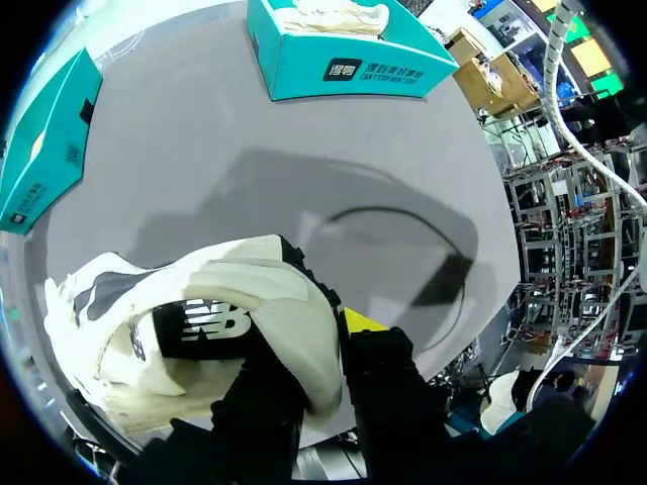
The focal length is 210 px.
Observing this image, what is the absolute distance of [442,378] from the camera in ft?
3.582

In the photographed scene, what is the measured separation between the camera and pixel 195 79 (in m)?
0.263

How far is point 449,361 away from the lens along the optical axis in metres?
0.369

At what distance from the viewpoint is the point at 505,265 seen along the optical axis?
1.554 ft

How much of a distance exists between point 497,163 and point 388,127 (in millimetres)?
2456

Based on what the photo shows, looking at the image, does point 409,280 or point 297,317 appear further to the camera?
point 409,280

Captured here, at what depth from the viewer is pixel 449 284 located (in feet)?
1.248

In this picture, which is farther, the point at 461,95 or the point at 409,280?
the point at 461,95

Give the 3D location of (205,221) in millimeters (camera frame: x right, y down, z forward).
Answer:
(-168, -15, 261)

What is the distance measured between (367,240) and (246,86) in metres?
0.340

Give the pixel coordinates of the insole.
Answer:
(191, 328)

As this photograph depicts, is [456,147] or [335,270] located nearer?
[335,270]

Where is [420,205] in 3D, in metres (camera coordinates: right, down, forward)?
(0.170, -0.050, 0.372)

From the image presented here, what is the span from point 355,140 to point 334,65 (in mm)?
137

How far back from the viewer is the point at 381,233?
1.114 feet

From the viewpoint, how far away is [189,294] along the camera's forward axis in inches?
3.03

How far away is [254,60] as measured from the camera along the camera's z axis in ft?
0.982

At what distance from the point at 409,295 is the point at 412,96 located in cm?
43.9
